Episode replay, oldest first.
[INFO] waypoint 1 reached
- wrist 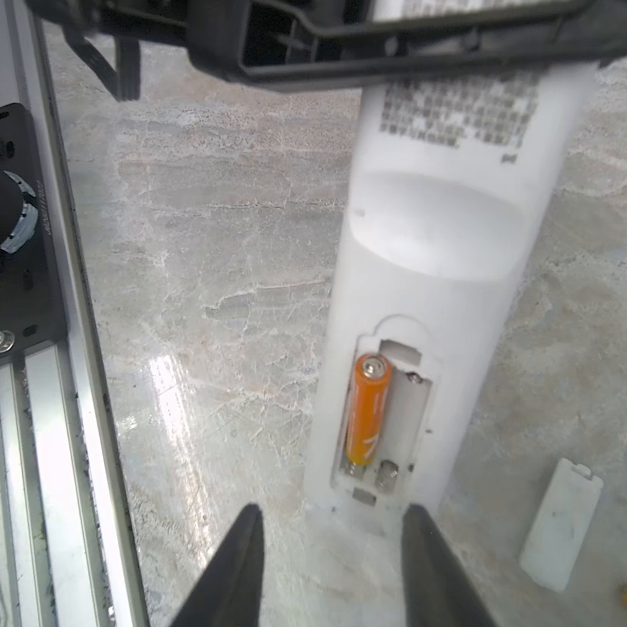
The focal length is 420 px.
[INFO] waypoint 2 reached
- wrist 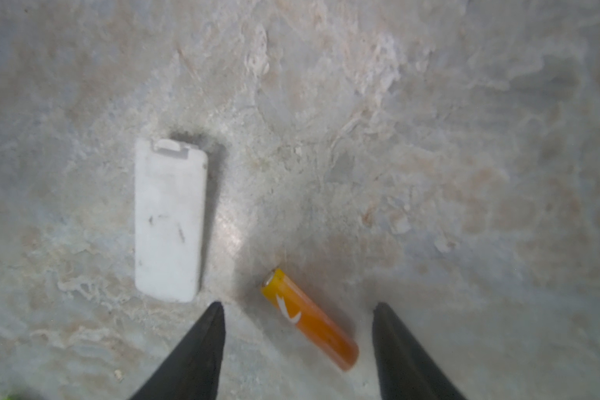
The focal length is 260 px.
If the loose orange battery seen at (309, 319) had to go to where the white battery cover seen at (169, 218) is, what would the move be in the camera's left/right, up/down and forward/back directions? left 2.0 inches, up 1.4 inches, back 0.0 inches
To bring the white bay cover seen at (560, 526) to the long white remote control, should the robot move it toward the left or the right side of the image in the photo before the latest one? left
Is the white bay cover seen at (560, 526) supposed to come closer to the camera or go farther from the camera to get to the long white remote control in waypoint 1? closer
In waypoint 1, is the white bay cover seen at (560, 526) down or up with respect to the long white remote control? down
